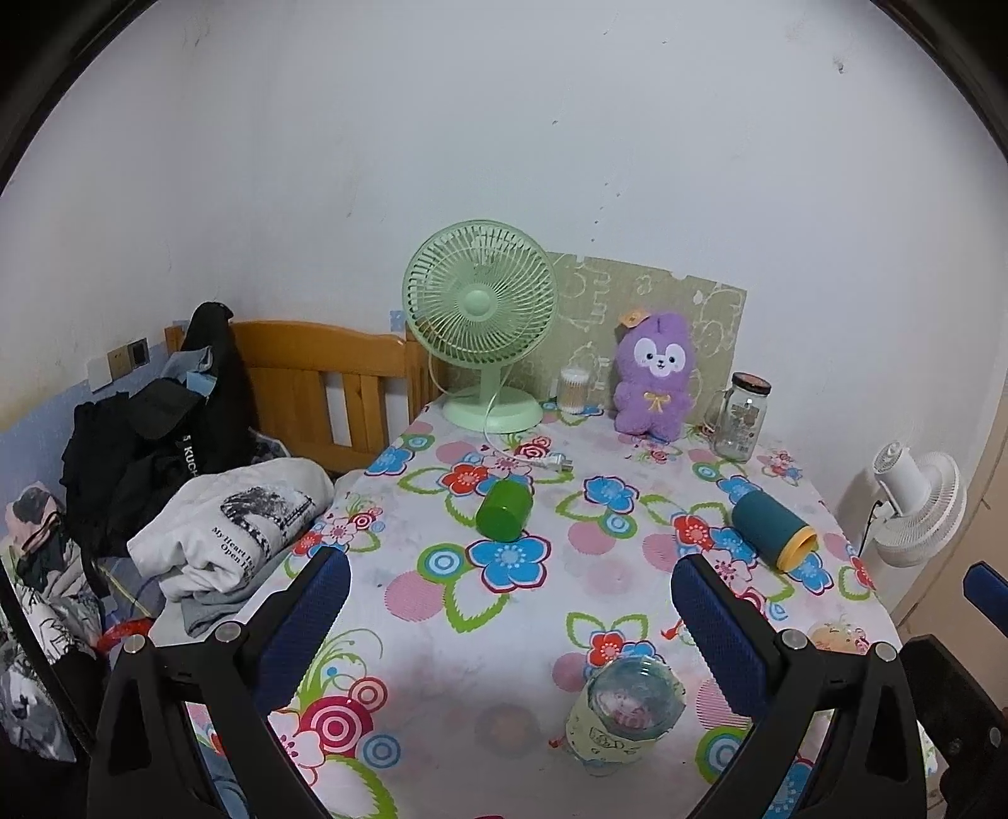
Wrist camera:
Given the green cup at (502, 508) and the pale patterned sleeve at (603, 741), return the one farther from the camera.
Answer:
the green cup
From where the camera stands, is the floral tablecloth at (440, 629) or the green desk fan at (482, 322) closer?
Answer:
the floral tablecloth
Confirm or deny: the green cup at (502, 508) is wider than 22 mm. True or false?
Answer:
true
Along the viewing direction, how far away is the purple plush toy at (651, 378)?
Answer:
about 61.2 cm
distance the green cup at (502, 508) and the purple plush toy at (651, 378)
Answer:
about 37.5 cm
